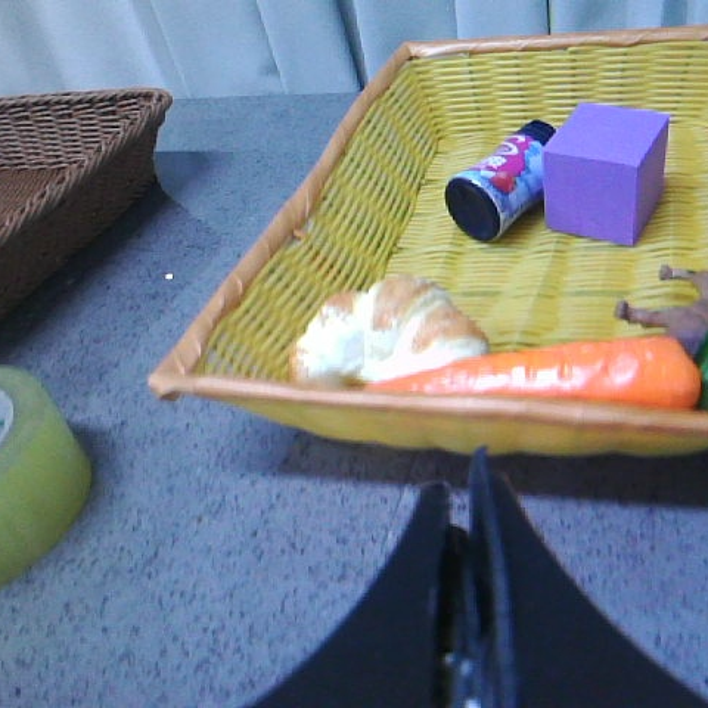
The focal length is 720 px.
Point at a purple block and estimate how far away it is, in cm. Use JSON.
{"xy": [602, 161], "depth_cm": 41.9}
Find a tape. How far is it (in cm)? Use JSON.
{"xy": [36, 460], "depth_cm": 32.2}
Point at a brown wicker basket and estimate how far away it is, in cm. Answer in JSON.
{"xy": [36, 139], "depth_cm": 64.0}
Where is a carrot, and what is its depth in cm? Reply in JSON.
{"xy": [649, 369], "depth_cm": 28.3}
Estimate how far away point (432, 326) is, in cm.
34.0
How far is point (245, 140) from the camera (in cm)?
67.9
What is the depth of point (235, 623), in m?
0.288
